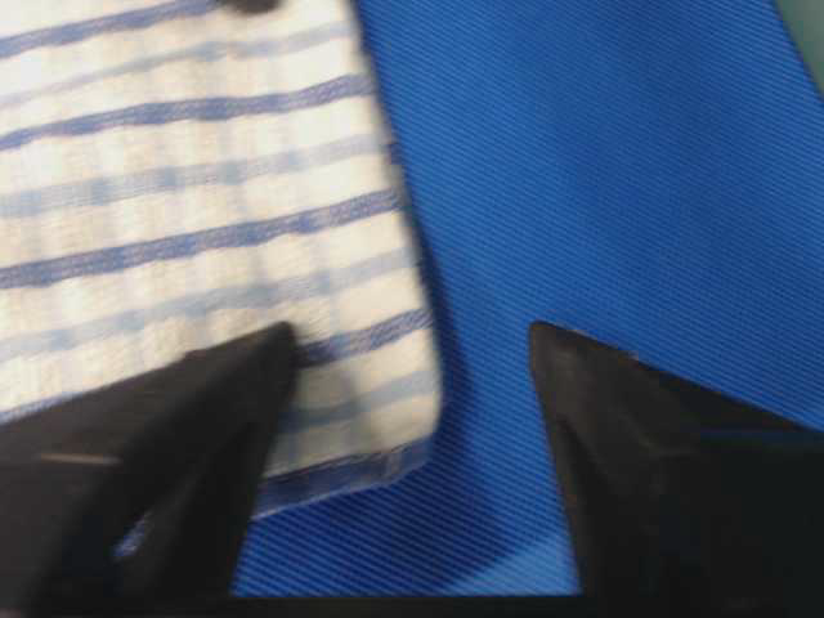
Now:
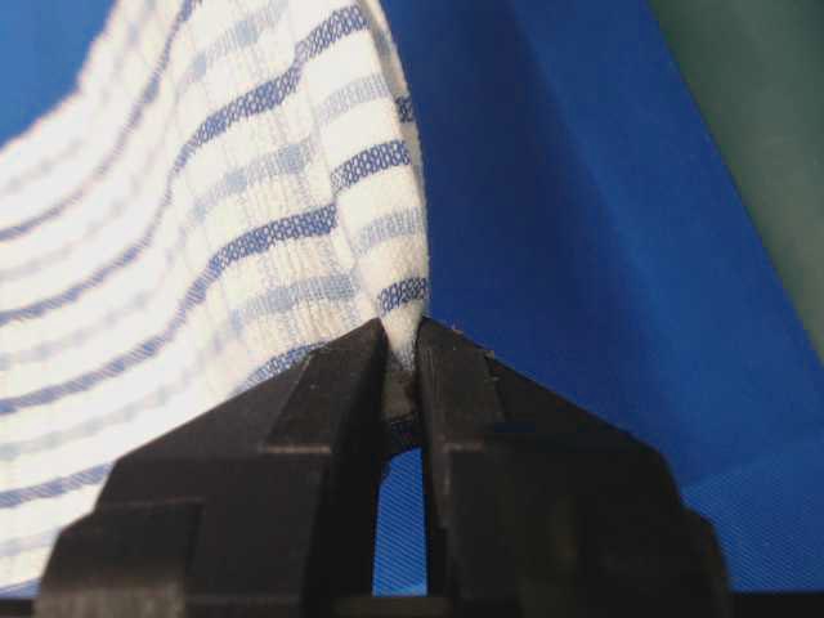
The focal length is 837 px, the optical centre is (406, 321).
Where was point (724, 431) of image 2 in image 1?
[778, 371]
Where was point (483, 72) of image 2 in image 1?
out of view
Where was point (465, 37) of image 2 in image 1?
out of view
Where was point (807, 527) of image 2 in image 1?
out of view
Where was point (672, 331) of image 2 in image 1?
[698, 221]
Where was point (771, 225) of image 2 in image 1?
out of view
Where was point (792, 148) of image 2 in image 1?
out of view
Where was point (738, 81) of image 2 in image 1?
out of view
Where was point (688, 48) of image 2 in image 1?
out of view
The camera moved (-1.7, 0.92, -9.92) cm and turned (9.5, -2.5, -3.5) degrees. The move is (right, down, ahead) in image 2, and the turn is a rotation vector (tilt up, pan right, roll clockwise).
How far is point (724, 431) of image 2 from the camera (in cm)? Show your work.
Match in image 1: (778, 371)
Lens distortion: small
Without the rotation = (778, 371) rotated by (-9.5, 2.5, 3.5) degrees = (825, 541)
Parallax in y = 541 - 431 = 110 px
Pixels from centre = 541 - 321 = 220 px
Depth = (focal length · move down - pixels from centre · move ahead) / parallax = (837 · 0.92 - 220 · (-9.92)) / 110 = (770.04 - (-2182.4)) / 110 = 2952.44 / 110 = 26.8 cm
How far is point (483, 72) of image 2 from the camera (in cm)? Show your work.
Match in image 1: out of view, so can't triangulate
Depth by eye ≈ 30.6 cm
